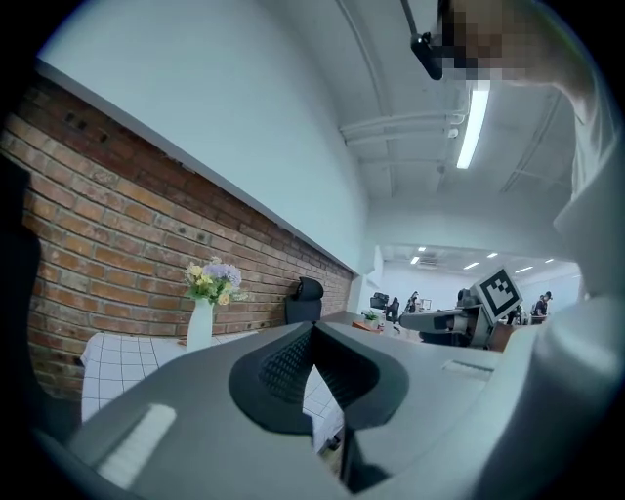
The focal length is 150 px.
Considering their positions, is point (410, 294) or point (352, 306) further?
point (410, 294)

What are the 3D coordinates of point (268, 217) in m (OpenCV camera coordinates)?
(-0.246, -0.178, 0.788)

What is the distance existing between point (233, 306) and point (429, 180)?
3.42m

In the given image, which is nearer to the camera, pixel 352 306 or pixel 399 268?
pixel 352 306

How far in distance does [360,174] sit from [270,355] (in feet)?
8.78

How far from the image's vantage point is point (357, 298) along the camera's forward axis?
251.3cm

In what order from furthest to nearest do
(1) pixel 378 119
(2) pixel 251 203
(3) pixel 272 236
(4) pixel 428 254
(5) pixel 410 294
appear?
(5) pixel 410 294 → (4) pixel 428 254 → (1) pixel 378 119 → (3) pixel 272 236 → (2) pixel 251 203

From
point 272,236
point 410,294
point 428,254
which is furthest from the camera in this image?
point 410,294

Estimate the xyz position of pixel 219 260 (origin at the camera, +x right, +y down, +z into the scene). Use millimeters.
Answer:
(-384, 45, 549)

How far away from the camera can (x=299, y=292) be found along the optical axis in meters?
1.01

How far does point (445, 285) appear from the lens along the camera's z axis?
5532 mm

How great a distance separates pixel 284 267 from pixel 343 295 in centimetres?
155.9

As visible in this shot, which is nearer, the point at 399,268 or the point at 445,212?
the point at 445,212

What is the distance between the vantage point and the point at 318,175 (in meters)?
1.08

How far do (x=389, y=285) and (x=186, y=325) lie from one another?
25.767ft

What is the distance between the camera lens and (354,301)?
2.52 m

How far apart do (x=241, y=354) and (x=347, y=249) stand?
1815 millimetres

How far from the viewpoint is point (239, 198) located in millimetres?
626

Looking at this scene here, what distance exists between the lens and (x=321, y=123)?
3.455 ft

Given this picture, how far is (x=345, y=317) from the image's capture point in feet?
5.95

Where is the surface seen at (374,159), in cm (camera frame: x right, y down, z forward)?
(99.3, -143.7, 204.1)

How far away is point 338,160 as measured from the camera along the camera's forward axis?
1.40m

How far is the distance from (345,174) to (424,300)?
7294 mm
